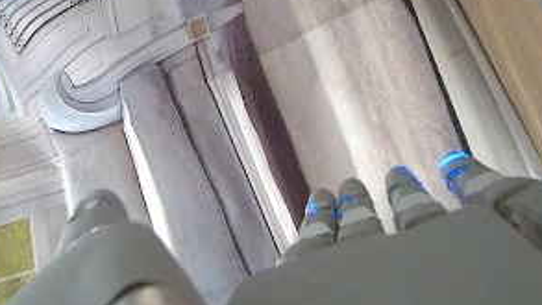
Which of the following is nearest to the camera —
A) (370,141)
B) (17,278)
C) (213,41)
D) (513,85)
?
(513,85)

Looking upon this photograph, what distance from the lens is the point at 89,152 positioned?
59.2 cm

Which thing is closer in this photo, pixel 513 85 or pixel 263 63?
pixel 513 85

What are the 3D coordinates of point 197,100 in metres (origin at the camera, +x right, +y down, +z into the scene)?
(-0.092, -0.059, 0.493)

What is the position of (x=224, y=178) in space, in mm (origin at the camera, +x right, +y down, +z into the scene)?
(-59, 28, 505)

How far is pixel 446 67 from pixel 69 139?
525mm

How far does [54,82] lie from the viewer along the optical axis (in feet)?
1.916

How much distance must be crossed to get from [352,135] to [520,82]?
0.520 ft

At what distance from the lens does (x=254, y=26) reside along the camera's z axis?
476mm

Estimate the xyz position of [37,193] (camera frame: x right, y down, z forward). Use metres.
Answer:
(-0.369, 0.058, 0.626)

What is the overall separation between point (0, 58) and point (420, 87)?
0.629m

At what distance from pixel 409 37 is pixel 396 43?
0.013m

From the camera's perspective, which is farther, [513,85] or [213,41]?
[213,41]

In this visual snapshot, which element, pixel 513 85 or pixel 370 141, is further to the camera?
pixel 370 141

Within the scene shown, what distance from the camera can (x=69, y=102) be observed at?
58.6 centimetres

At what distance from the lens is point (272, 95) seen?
1.546 feet

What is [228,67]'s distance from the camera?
0.480 m

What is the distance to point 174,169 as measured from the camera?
1.710 feet

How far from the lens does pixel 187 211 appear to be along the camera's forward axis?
0.532 meters

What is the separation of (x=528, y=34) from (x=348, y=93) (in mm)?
171

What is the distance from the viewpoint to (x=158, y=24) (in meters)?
0.503

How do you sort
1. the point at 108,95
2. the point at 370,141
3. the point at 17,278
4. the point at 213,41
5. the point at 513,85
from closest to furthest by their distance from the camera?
the point at 513,85
the point at 370,141
the point at 213,41
the point at 108,95
the point at 17,278

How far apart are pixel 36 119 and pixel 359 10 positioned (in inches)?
20.58
